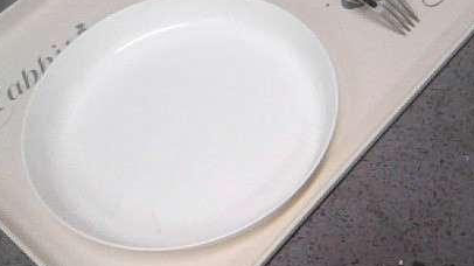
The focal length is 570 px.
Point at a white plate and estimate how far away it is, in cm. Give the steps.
Location: (185, 117)
Opposite edges: (27, 172), (333, 70)
Size in the image = sqrt((333 - 27)^2 + (172 - 70)^2) = 323 px
Real size ≈ 18.3 cm
Distance from the camera = focal length * real size / size in the image = 570 * 18.3 / 323 = 32.3 cm
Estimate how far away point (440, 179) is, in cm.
31.9
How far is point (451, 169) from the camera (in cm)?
32.1
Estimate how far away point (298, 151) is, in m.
0.329
